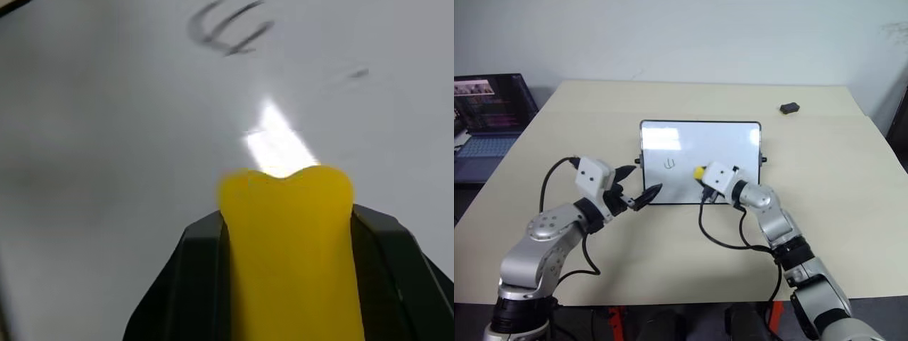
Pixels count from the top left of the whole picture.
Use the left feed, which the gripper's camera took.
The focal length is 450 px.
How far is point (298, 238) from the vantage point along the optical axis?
0.297 feet

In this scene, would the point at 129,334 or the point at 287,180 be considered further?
the point at 287,180

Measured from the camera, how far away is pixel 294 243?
0.090 meters

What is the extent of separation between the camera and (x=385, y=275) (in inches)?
2.86

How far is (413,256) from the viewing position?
0.244 ft

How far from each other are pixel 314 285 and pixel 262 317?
0.037ft

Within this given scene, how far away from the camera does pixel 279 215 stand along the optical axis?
0.094 metres

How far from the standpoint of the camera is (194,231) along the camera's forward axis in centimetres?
8.7

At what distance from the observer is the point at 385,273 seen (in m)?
0.073

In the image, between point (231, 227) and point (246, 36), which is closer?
point (231, 227)

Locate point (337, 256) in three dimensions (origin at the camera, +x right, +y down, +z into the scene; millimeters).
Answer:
(22, 17, 88)

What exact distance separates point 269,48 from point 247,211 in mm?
59

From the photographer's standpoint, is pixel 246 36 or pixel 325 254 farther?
pixel 246 36

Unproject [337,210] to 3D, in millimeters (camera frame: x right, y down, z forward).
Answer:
(23, 8, 94)

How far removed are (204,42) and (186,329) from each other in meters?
0.097

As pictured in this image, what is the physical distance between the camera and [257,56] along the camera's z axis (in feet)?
0.436

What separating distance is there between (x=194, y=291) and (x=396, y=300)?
0.031 metres
